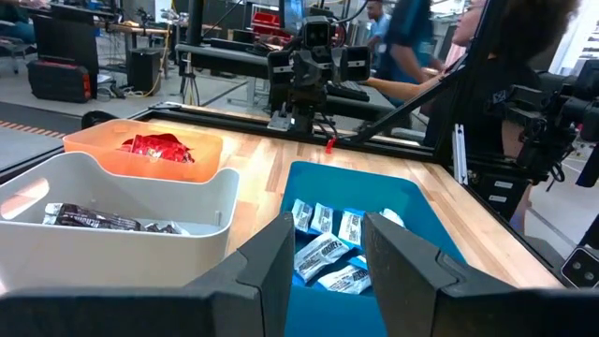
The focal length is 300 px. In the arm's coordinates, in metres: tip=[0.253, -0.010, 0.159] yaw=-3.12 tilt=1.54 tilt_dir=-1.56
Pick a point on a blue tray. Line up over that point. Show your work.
Blue tray: at (325, 314)
Spot straight below the gripper: below the image
Gap right in the image ≈ 0.030 m
Gap up in the image ≈ 0.080 m
Image right, in the arm's axes = (cos(yaw), sin(yaw)) = (cos(-3.12), sin(-3.12)) = (-1.000, -0.022)
Image up, in the arm's axes = (-sin(yaw), cos(yaw)) = (0.022, -1.000)
Move = gap right × image right + gap up × image up = 0.030 × (-1.000, -0.022) + 0.080 × (0.022, -1.000) = (-0.028, -0.081) m
Target = tip + move = (0.253, -0.010) + (-0.028, -0.081) = (0.225, -0.091) m
Length of the move = √((-0.028)² + (-0.081)²) = 0.086 m
Lined up before the move (within 0.02 m)? 0.086 ≥ 0.02, so no
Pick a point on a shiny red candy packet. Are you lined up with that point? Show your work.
Shiny red candy packet: at (163, 146)
Spot straight below the gripper: below the image
Gap right in the image ≈ -0.195 m
Gap up in the image ≈ 0.322 m
Image right, in the arm's axes = (cos(yaw), sin(yaw)) = (cos(-3.12), sin(-3.12)) = (-1.000, -0.022)
Image up, in the arm's axes = (-sin(yaw), cos(yaw)) = (0.022, -1.000)
Move = gap right × image right + gap up × image up = -0.195 × (-1.000, -0.022) + 0.322 × (0.022, -1.000) = (0.202, -0.318) m
Target = tip + move = (0.253, -0.010) + (0.202, -0.318) = (0.455, -0.328) m
Length of the move = √(0.202² + (-0.318)²) = 0.377 m
Lined up (within 0.02 m)? 0.377 ≥ 0.02, so no
